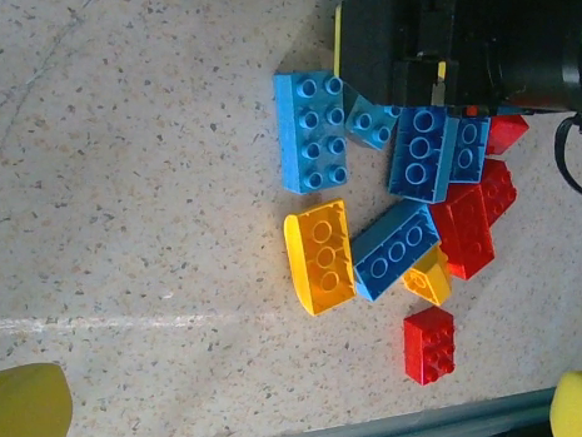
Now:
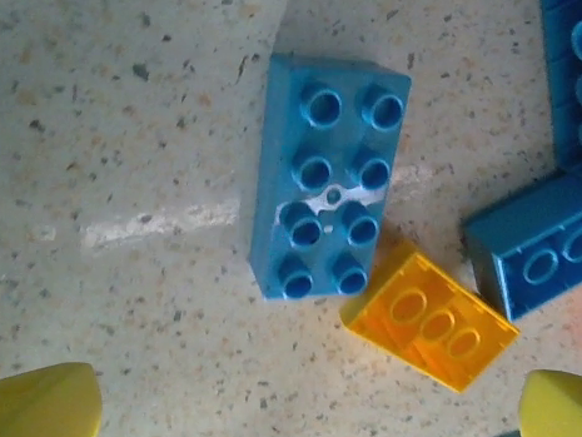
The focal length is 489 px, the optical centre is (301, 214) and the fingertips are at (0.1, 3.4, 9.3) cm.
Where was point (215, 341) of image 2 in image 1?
[198, 288]
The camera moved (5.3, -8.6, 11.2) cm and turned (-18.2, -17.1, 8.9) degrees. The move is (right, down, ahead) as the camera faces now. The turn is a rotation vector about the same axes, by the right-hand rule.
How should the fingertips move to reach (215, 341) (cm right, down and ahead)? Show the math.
Same point in image 1: (198, 288)
Lens distortion: small
With the camera's turn undone = (198, 288) rotated by (18.2, 17.1, -8.9) degrees = (347, 134)
Shift in y = 134 - 341 = -207 px
Pixels from centre = 134 - 214 = -80 px
Depth = (focal length × move down - pixels from centre × move ahead) / shift = (489 × (-8.6) - (-80) × 11.2) / (-207) = (-4205.4 - (-896)) / (-207) = -3309.4 / (-207) = 16.0 cm
Right of the camera = (x - centre x) × depth / focal length = (215 - 301) × 16.0 / 489 = -2.8 cm
Down from the camera = (y - centre y) × depth / focal length = (341 - 214) × 16.0 / 489 = 4.2 cm
Offset = (right, down, depth) - fingertips = (-2.8, 4.2, 16.0) - (0.1, 3.4, 9.3) = (-2.9, 0.8, 6.7) cm
If I closed now, would that point be between the fingertips? no
